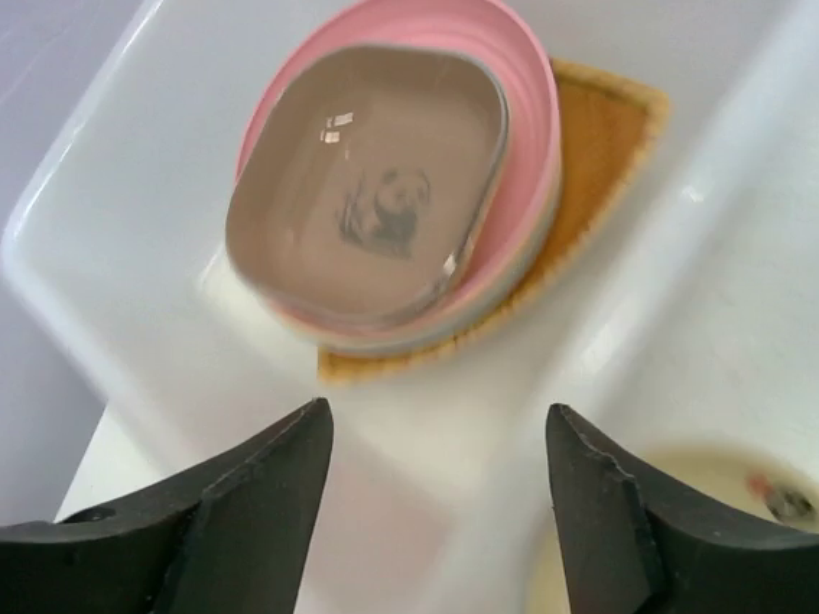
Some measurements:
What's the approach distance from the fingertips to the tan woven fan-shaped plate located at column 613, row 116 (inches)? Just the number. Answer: 7.1
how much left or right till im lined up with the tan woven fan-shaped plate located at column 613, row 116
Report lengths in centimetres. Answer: 7.9 to the right
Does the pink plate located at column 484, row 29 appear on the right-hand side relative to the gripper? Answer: yes
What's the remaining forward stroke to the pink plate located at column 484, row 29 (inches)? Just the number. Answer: 9.1
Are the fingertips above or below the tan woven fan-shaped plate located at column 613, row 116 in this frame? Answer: below
